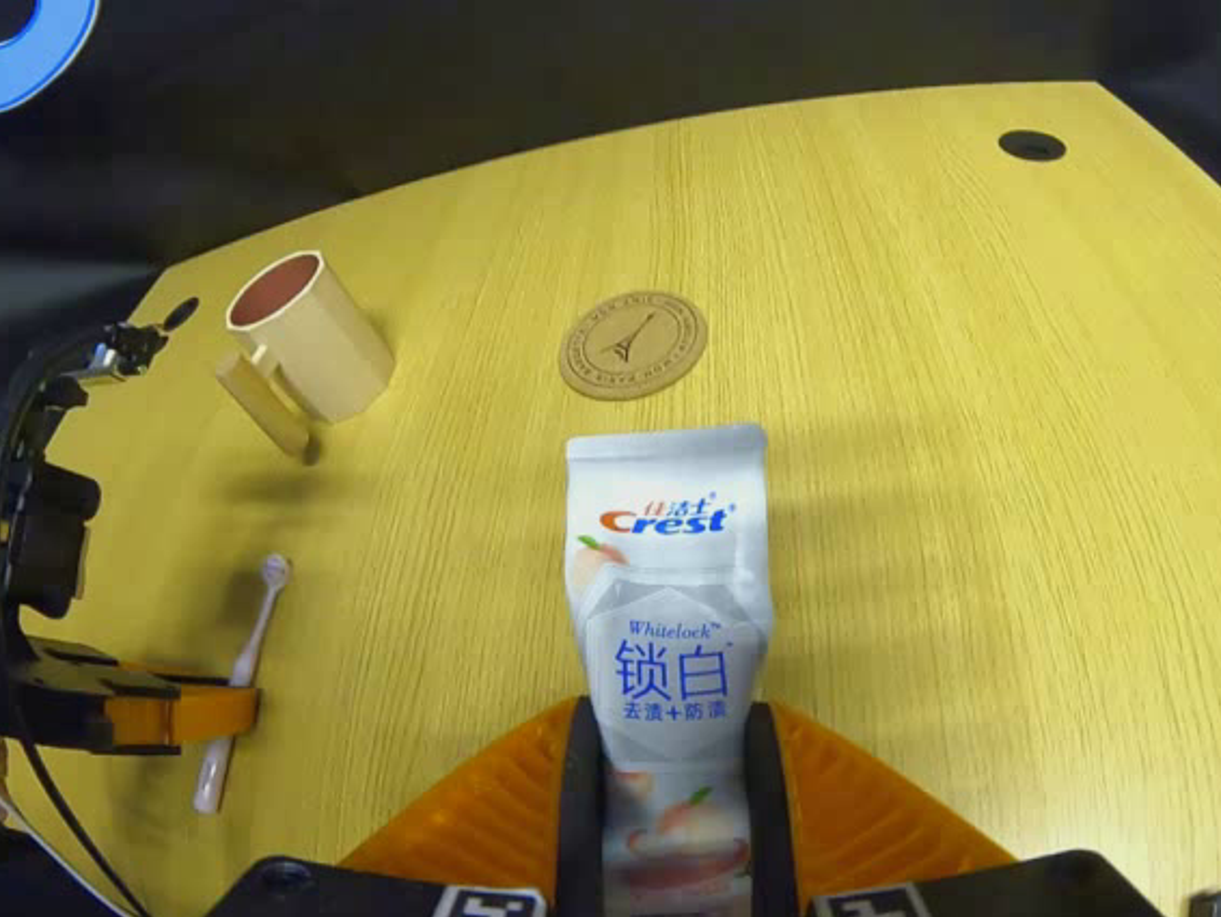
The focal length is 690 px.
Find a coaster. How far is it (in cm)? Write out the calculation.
Location: (630, 346)
Opposite edges: (561, 346), (704, 346)
Apparent span = 704 - 561 = 143 px
True span ~ 9.3 cm
Distance from the camera = focal length * true span / apparent span = 690 * 9.3 / 143 = 44.9 cm
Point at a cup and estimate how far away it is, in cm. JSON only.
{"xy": [313, 329], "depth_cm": 40.2}
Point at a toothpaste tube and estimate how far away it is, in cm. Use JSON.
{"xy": [667, 635], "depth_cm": 12.7}
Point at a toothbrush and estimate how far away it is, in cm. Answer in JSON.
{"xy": [249, 654], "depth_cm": 32.9}
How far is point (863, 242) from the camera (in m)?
0.445
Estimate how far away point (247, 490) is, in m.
0.428
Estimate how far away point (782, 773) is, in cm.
10.5
